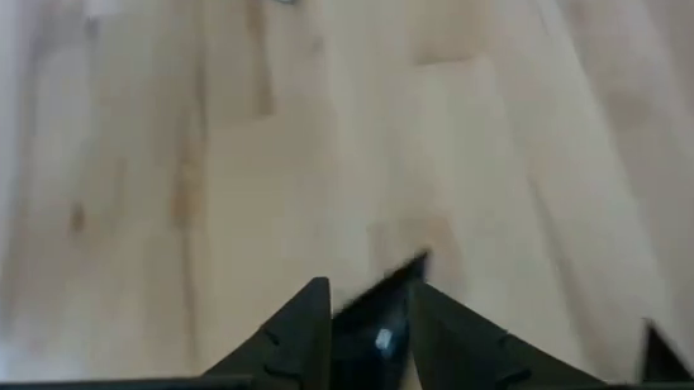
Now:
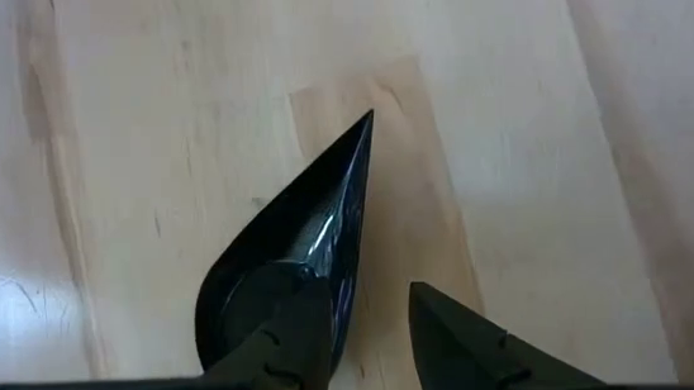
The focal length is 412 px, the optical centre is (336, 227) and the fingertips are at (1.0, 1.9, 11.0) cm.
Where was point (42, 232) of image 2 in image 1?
[170, 298]
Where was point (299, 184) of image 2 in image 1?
[371, 296]
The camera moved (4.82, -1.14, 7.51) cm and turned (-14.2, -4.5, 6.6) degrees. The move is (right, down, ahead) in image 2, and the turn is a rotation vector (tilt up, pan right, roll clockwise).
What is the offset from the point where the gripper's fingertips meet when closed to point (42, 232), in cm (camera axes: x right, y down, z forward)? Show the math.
Same point in image 1: (170, 298)
Lens distortion: small
Corrected for the turn = (170, 298) rotated by (14.2, 4.5, -6.6) degrees = (212, 211)
Parallax in x = 212 - 42 = 170 px
Pixels from centre = 212 - 336 = -124 px
Depth = (focal length · move right - pixels from centre · move ahead) / parallax = (412 · 4.82 - (-124) · 7.51) / 170 = (1985.84 - (-931.24)) / 170 = 2917.08 / 170 = 17.2 cm
Right of the camera = (x - centre x) · depth / focal length = (42 - 336) · 17.2 / 412 = -12.3 cm
Down from the camera = (y - centre y) · depth / focal length = (232 - 227) · 17.2 / 412 = 0.2 cm
From the fingertips = (right, down, depth) - fingertips = (-12.3, 0.2, 17.2) - (1.0, 1.9, 11.0) = (-13.3, -1.7, 6.2) cm
Between the fingers? no
